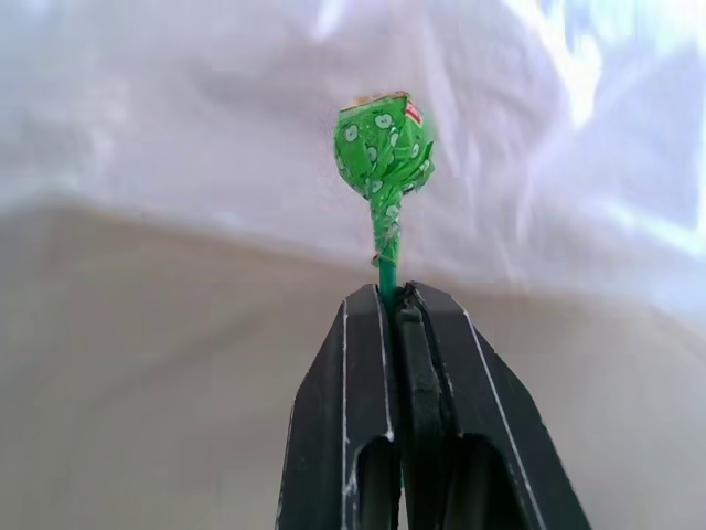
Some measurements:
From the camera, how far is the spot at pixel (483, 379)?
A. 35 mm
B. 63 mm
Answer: B.
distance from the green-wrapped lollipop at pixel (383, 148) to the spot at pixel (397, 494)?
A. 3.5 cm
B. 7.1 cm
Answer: B.
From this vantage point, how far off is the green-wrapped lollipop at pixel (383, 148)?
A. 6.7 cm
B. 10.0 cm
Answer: B.
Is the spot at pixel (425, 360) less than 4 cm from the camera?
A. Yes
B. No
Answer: B.
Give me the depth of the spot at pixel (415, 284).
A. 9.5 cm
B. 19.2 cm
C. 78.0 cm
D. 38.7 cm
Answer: A.
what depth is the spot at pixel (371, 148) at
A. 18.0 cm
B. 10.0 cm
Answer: B.
